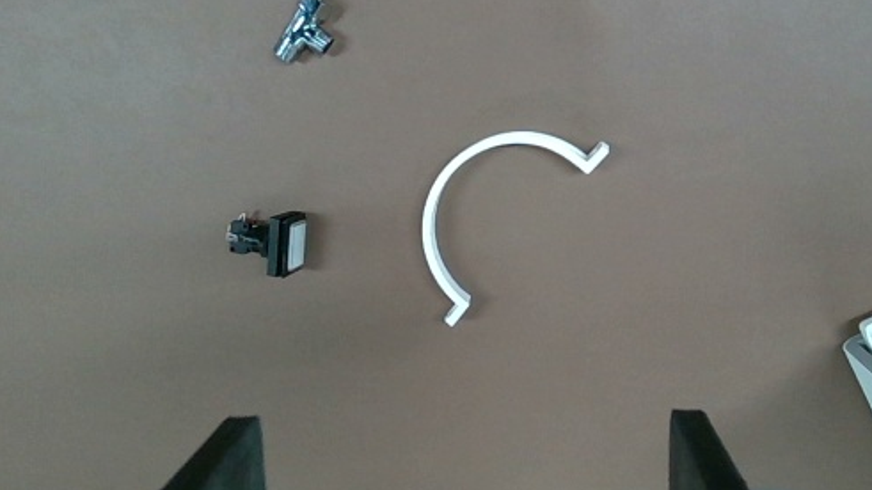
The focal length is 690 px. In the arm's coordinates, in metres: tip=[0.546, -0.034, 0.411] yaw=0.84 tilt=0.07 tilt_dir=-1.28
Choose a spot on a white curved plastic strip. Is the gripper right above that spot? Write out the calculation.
White curved plastic strip: at (521, 137)
Spot straight below the gripper: (519, 168)
Offset right in the picture ≈ 0.002 m
Offset up in the picture ≈ 0.027 m
Picture right, in the arm's axes = (cos(yaw), sin(yaw)) = (cos(0.84), sin(0.84)) = (0.667, 0.745)
Picture up, in the arm's axes = (-sin(yaw), cos(yaw)) = (-0.745, 0.667)
Move = offset right × picture right + offset up × picture up = 0.002 × (0.667, 0.745) + 0.027 × (-0.745, 0.667) = (-0.019, 0.019) m
Goal = tip + move = (0.546, -0.034) + (-0.019, 0.019) = (0.527, -0.015) m
Distance to move = √((-0.019)² + 0.019²) = 0.027 m
Lined up (within 0.02 m)? 0.027 ≥ 0.02, so no
